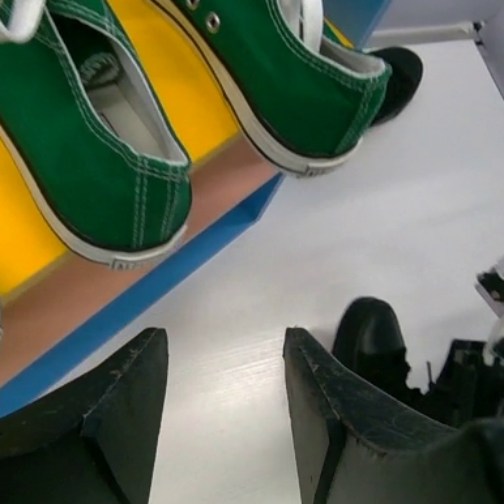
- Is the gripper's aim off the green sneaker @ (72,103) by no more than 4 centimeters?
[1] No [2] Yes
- [1] No
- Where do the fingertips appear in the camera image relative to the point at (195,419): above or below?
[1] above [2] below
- [1] above
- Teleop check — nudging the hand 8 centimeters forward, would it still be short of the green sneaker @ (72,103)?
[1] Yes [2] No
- [1] Yes
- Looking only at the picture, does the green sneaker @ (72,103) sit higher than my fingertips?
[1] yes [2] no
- [1] yes
